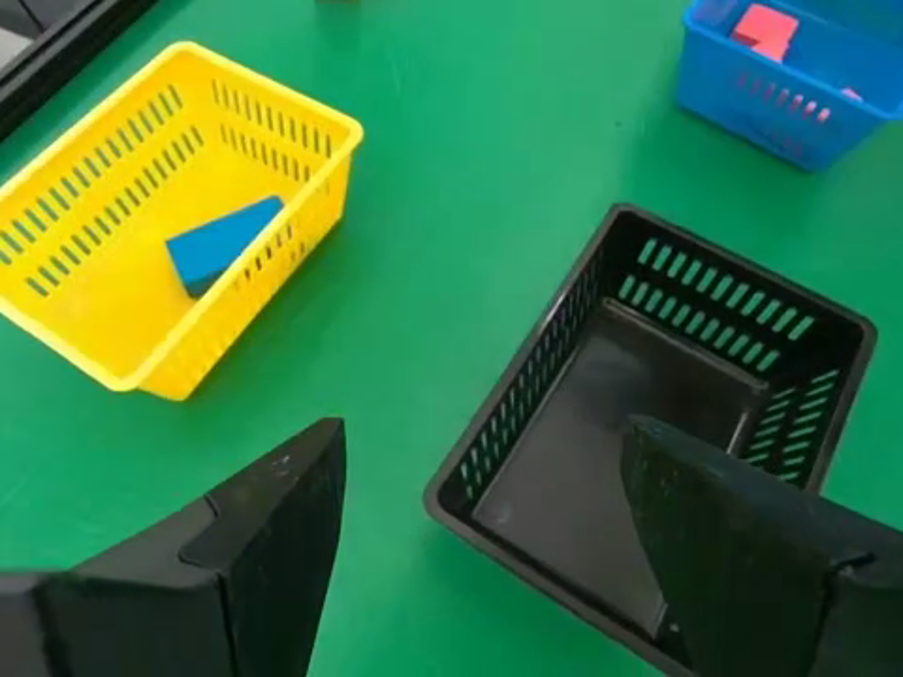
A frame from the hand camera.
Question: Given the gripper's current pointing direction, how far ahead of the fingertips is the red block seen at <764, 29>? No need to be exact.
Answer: 12 in.

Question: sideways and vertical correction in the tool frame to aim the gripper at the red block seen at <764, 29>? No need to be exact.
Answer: Right by 7 in, then up by 4 in.

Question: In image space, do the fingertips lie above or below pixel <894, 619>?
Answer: Above.

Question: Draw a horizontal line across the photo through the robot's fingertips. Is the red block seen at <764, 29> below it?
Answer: No.

